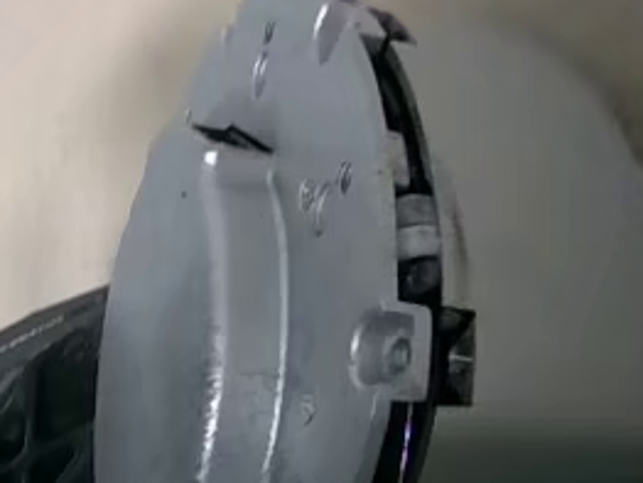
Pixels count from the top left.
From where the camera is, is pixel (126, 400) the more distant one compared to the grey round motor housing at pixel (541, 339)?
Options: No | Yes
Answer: Yes
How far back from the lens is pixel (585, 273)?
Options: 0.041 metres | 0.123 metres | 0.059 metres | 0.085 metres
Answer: 0.085 metres
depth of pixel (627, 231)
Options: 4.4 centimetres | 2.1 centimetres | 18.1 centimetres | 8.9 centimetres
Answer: 8.9 centimetres
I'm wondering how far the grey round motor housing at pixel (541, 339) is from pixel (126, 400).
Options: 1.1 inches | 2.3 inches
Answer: 2.3 inches
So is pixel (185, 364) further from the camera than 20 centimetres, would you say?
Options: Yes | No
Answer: No
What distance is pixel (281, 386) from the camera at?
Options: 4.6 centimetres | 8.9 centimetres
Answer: 8.9 centimetres
